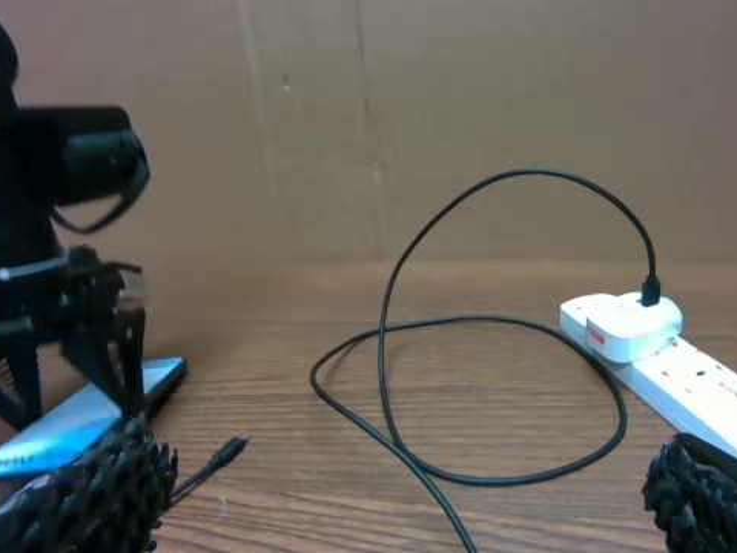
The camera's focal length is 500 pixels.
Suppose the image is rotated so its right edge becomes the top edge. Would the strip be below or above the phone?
above

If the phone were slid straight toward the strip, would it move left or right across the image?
right

